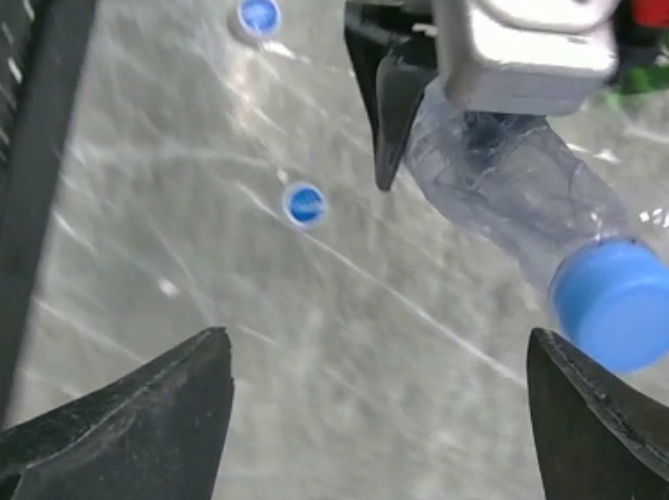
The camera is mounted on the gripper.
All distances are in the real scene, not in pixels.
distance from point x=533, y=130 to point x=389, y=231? About 29.7 cm.
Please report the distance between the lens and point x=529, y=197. 20.7 cm.
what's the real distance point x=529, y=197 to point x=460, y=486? They're about 37.5 cm apart.
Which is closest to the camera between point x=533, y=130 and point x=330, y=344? Point x=533, y=130, by the look of it.
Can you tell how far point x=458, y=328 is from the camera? Roughly 52.8 cm from the viewpoint.
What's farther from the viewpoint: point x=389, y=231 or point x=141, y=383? Point x=389, y=231, it's more distant.
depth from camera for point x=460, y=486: Looks like 52.4 cm.
